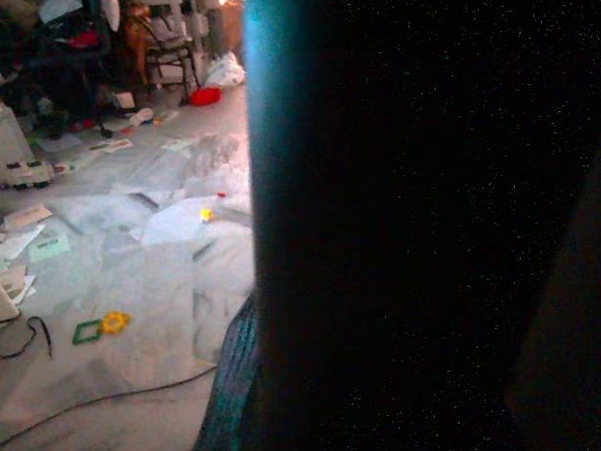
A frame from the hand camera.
**Out of the point at [19, 397] and the point at [140, 324], which is closer in? Tell me briefly.**
The point at [19, 397] is nearer the lens.

**Compare the depth of the point at [144, 392] and the point at [145, 260]. Which is farther? Tell me briefly.**
Farther: the point at [145, 260]

**Distance from camera: which is greater, the point at [173, 201] or the point at [194, 324]? Tell me briefly.**
The point at [173, 201] is more distant.

**For the log: distance between the point at [145, 260] and the point at [140, 324]? Tell me briefly.**
They're about 27.9 cm apart.

**Compute the depth of the point at [89, 373] in camera coordinates. Tell me briefly.**
Roughly 97.0 cm.

**Between the point at [194, 324] and the point at [19, 397], what's the distance? Tell me briefly.**
approx 41.6 cm

